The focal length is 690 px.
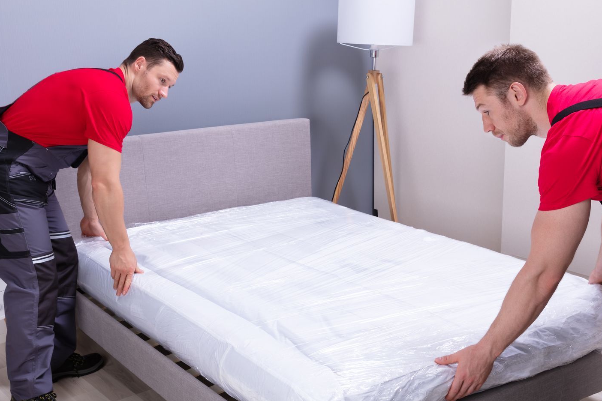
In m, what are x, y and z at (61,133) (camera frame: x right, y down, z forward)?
(-0.81, -0.23, 2.35)

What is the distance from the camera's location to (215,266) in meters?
2.64

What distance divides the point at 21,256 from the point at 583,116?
5.95 feet

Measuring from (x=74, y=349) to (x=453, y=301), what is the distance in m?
1.51

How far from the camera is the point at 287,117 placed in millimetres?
4023

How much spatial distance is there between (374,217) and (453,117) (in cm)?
95

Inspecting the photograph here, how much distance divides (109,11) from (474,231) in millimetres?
2267

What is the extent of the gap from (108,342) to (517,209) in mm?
2138

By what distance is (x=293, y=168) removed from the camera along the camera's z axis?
379 cm

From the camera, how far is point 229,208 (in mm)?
3513

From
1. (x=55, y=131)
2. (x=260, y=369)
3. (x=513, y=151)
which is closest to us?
(x=260, y=369)

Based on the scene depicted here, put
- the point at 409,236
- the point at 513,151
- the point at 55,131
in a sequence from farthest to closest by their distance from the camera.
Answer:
the point at 513,151
the point at 409,236
the point at 55,131

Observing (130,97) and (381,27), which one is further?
(381,27)

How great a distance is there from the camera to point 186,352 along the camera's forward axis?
7.02 feet

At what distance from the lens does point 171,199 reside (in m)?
3.38

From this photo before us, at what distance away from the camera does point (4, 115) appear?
2.39m

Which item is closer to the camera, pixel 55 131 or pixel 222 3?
pixel 55 131

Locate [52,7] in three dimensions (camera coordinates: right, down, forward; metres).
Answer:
(-1.11, -0.86, 3.11)

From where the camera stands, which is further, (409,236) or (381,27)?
(381,27)

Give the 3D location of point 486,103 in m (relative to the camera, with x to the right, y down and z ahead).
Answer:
(0.49, -0.26, 1.80)

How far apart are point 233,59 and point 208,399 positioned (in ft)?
7.20

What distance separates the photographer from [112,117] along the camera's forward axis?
7.46ft

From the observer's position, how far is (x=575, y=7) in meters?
3.15
